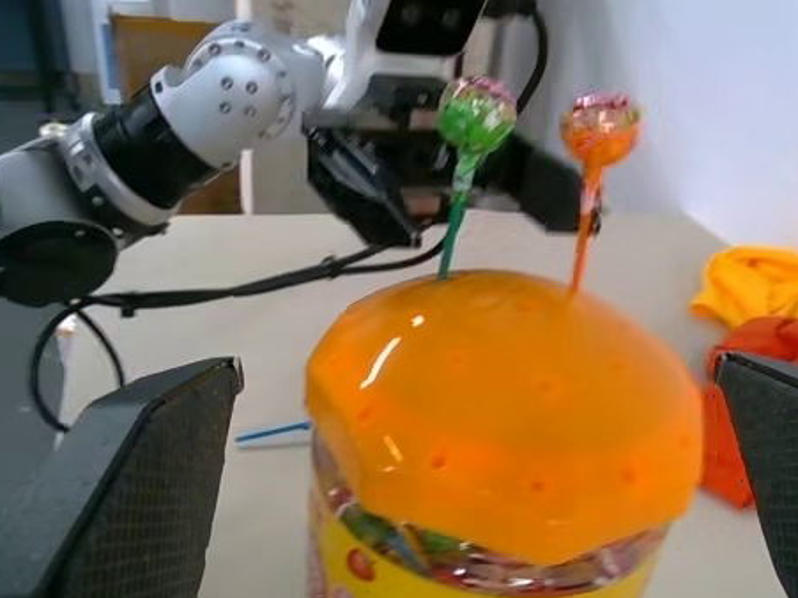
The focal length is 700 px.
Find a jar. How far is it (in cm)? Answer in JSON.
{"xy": [505, 444], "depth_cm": 20.6}
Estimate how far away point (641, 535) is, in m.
0.226
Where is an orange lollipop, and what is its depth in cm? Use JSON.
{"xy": [604, 124], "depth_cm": 23.4}
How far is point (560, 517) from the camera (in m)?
0.205
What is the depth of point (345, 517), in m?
0.230
